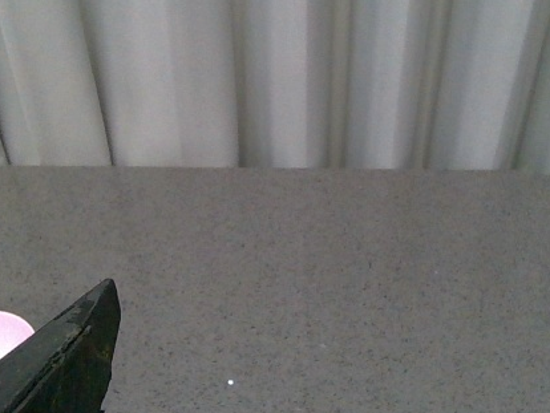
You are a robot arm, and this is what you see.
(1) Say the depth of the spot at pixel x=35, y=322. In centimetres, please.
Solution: About 49.2 centimetres.
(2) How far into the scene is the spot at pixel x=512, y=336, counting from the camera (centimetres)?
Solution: About 46.8 centimetres.
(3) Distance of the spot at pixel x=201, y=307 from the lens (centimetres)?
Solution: About 50.4 centimetres.
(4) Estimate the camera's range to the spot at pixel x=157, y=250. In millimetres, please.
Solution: About 575 millimetres.
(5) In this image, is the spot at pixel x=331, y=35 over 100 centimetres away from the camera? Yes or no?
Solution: No.
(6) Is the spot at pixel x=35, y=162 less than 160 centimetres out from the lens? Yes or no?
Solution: Yes.
